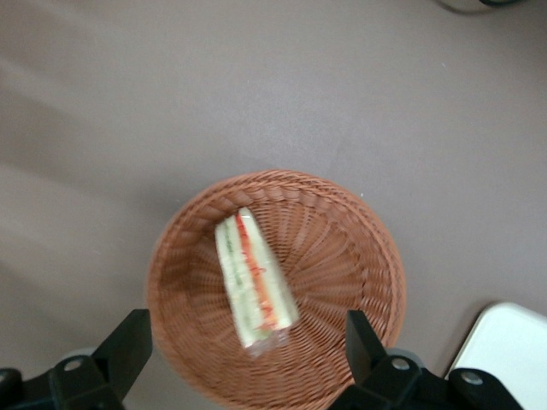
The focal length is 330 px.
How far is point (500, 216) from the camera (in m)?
0.418
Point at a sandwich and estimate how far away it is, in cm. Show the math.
Position in the image: (255, 278)
Edges: (226, 290), (279, 267)
Span in the image = sqrt((279 - 226)^2 + (290 - 267)^2) = 58 px
Real span: about 5.8 cm
Depth = focal length * real span / span in the image = 330 * 5.8 / 58 = 33.0 cm
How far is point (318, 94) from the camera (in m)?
0.397
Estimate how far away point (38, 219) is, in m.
0.412
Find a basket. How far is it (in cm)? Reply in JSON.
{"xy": [351, 256], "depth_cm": 41.0}
